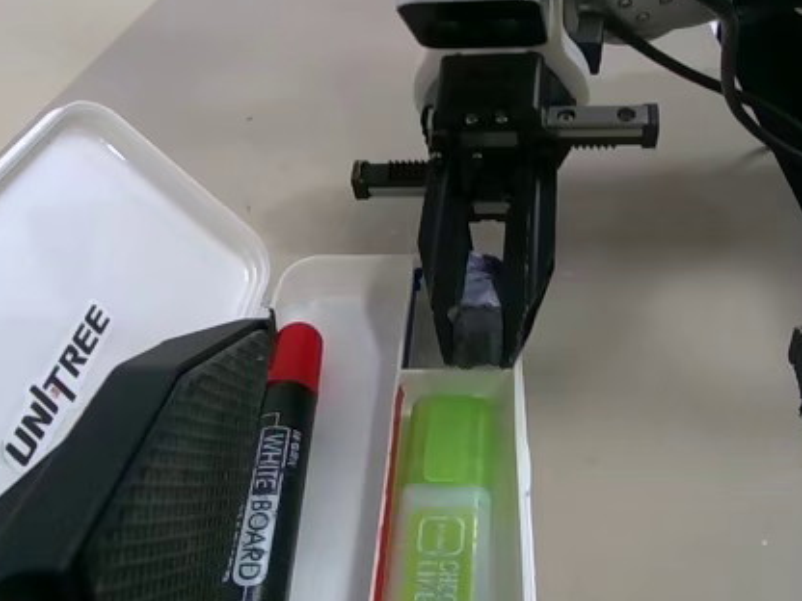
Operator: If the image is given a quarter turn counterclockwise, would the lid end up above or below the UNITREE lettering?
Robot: above
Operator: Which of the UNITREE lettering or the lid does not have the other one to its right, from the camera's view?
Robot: the lid
